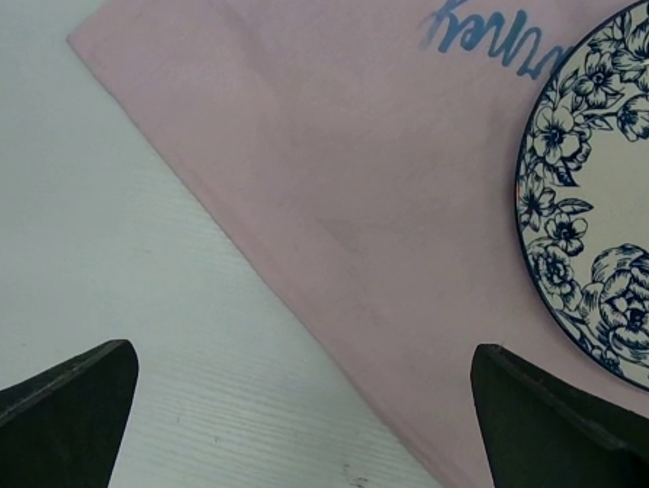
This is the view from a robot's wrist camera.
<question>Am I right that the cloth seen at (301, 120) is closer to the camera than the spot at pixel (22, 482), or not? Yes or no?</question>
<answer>no</answer>
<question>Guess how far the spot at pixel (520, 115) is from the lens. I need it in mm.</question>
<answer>around 313 millimetres</answer>
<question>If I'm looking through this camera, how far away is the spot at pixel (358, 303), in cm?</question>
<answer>around 31.2 centimetres</answer>
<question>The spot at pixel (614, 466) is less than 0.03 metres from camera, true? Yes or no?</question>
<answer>no</answer>
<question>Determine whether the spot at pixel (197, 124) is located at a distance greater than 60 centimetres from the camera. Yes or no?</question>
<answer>no</answer>
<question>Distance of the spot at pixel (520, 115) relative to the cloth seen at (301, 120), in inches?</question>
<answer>around 4.7 inches</answer>
